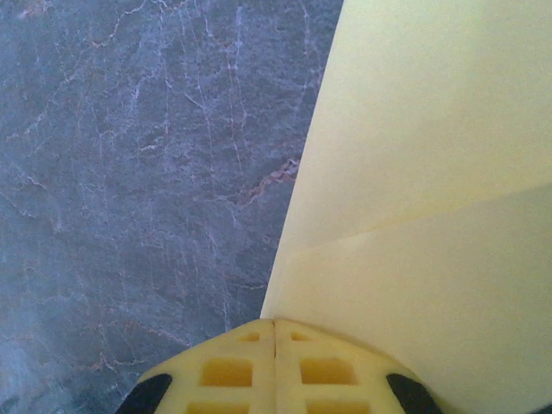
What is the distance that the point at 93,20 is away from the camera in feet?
0.424

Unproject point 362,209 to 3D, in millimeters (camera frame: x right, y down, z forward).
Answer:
(18, 0, 73)

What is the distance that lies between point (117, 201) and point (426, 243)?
0.373 feet

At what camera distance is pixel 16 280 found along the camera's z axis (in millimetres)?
220

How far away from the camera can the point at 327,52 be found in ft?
0.247

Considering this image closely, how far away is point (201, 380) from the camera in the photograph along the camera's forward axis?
0.216 ft

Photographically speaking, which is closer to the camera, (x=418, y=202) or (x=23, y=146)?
(x=418, y=202)

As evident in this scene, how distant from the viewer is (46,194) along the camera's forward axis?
0.576 feet

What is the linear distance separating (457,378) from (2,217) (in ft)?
0.860

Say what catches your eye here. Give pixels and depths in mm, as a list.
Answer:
- paper plane (436,216): 64 mm

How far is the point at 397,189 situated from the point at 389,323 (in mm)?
27

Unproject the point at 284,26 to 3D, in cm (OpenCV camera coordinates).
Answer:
(0.2, -4.2, 8.1)

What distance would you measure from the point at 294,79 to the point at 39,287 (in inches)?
7.66

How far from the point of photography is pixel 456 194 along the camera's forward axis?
0.061m

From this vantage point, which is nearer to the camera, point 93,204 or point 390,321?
point 390,321

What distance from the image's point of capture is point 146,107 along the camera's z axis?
116mm

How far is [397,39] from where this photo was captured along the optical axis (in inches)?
2.53

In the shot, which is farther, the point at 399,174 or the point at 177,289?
the point at 177,289
